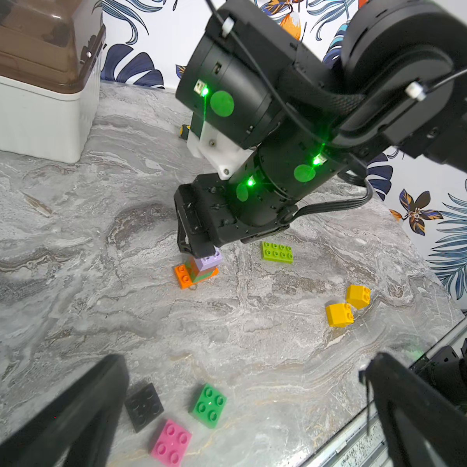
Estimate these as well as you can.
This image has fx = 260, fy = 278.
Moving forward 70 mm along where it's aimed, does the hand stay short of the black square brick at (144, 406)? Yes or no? Yes
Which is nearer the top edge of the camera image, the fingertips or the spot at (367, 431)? The fingertips
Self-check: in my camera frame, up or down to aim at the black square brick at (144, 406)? down
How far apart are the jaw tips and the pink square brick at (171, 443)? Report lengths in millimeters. 265
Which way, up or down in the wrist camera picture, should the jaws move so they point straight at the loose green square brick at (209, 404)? down
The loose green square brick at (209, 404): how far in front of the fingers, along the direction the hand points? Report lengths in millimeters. 123
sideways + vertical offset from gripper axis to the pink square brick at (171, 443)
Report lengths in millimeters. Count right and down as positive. (-83, 237)
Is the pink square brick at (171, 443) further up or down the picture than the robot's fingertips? Down
